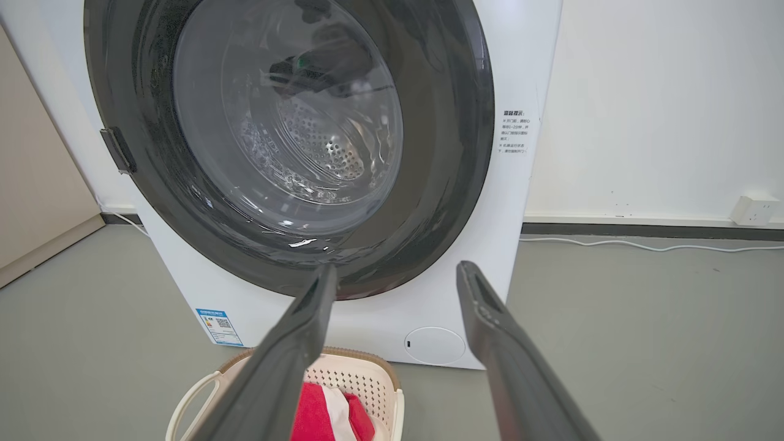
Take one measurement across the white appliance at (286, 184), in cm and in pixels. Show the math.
Physical size ≈ 52.7 cm
Endpoints: (135, 184), (528, 184)
Apparent size = 528 - 135 = 393 px
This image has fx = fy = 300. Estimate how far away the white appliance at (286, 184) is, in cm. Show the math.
Distance = focal length · physical size / apparent size = 300 · 52.7 / 393 = 40.2 cm
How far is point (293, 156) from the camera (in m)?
0.420
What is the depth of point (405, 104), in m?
0.305
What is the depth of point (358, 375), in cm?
47.4
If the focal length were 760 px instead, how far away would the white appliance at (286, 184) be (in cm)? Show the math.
Distance = focal length · physical size / apparent size = 760 · 52.7 / 393 = 101.9 cm
